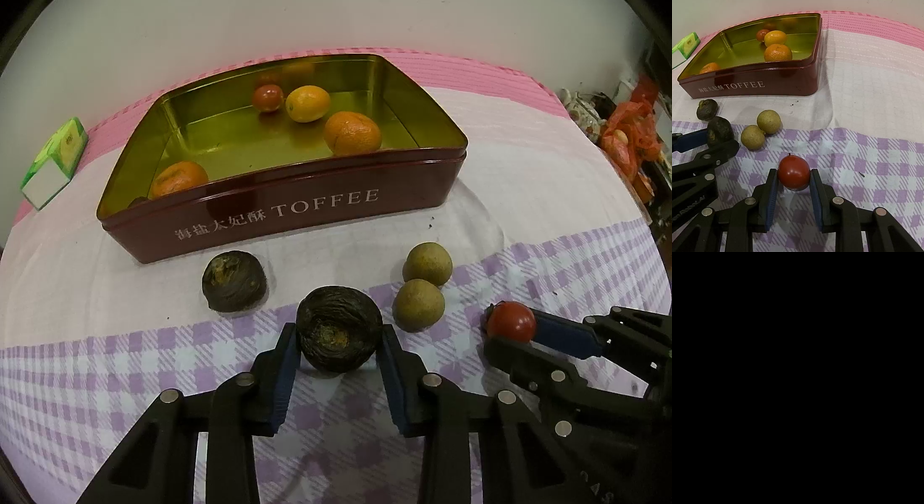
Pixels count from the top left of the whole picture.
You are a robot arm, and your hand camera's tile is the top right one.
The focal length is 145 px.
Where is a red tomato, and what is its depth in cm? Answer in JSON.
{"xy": [793, 175], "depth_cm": 10.9}
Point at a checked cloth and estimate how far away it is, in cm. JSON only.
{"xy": [888, 165], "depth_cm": 11.6}
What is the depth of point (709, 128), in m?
0.141
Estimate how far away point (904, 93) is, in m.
0.146
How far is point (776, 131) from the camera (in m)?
0.153
